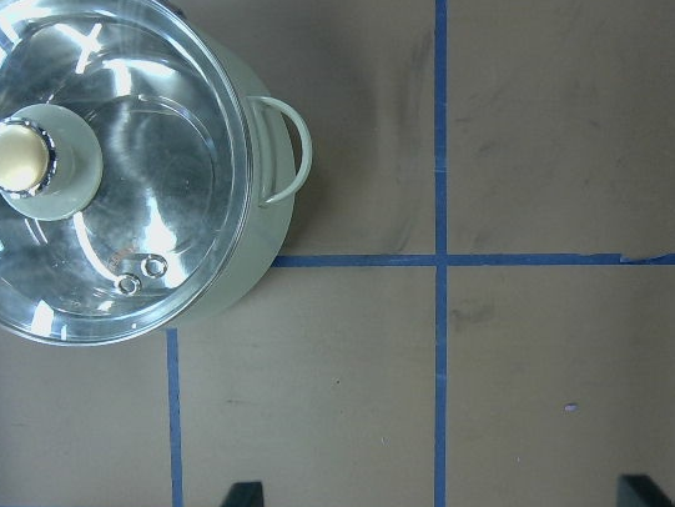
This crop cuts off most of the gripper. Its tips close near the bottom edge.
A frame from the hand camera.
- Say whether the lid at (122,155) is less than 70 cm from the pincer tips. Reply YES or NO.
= YES.
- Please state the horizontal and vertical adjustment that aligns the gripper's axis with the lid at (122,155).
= 20.4 cm left, then 12.1 cm up.
